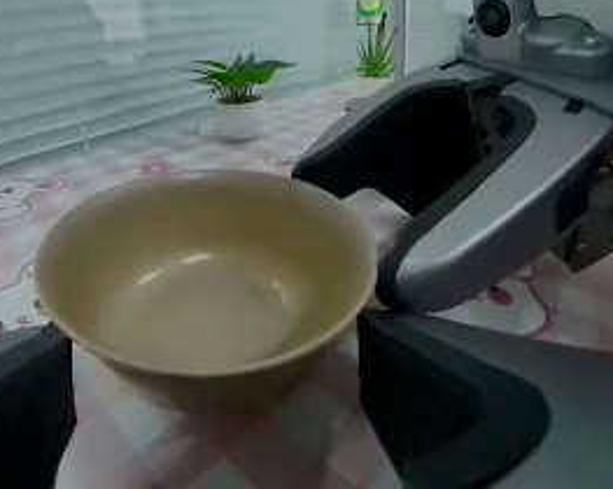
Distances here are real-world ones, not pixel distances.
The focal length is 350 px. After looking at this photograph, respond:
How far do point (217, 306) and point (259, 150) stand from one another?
0.230 m

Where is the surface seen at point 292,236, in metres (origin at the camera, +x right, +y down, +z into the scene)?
(-0.006, -0.003, 0.156)

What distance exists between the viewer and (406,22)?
91.3 cm

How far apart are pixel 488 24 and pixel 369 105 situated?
0.070 metres

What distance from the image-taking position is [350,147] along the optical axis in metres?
0.168

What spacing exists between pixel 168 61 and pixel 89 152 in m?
0.175

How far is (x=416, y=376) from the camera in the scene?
0.099 m

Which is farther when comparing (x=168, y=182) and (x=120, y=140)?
(x=120, y=140)

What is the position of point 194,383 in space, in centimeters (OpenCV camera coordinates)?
(-3.0, 4.1, 10.0)

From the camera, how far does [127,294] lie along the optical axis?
0.140 metres

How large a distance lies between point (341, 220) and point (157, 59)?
15.24 inches

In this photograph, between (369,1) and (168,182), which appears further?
(369,1)

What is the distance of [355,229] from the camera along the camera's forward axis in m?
0.139

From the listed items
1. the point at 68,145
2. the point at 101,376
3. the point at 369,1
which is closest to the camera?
the point at 101,376

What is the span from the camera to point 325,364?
0.154 metres

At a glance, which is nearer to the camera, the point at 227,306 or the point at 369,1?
the point at 227,306

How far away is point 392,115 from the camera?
16.6 cm

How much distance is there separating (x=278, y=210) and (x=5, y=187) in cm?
27.4

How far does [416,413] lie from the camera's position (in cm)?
10.3

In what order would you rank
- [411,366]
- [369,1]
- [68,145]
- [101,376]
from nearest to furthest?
[411,366] < [101,376] < [68,145] < [369,1]

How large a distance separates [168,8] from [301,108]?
9.63 inches

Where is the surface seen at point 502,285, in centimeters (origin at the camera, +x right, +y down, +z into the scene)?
(10.3, 2.5, 18.9)

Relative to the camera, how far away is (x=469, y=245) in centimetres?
10.0
